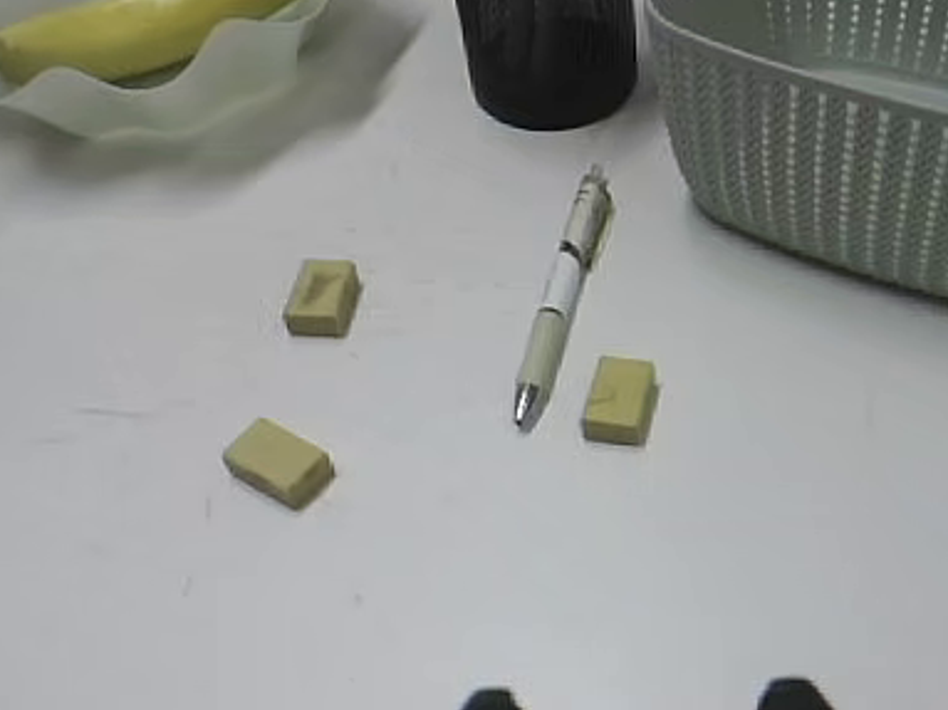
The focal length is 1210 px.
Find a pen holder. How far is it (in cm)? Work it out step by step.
Pixel: (548, 45)
Edges: (469, 56), (634, 56)
Span in the image = 634 - 469 = 165 px
Actual span ≈ 7.1 cm
Depth = focal length · actual span / span in the image = 1210 · 7.1 / 165 = 52.1 cm
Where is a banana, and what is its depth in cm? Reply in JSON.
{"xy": [152, 25], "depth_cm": 53.8}
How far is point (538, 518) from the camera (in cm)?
40.8
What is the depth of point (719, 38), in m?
0.499
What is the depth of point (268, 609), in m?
0.391
